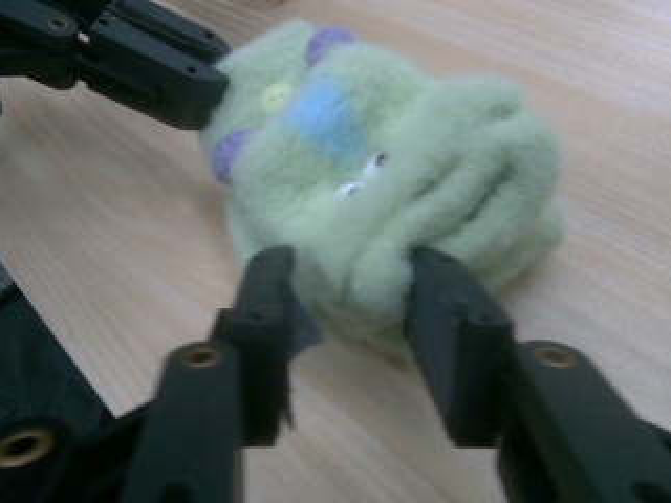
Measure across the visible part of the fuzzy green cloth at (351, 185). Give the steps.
Actual size ≈ 11.2 cm
Opposite edges: (202, 138), (550, 249)
Size in the image = √((550 - 202)² + (249 - 138)²) = 365 px
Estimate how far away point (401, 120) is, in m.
0.120
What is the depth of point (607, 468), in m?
0.050
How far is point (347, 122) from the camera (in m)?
0.121
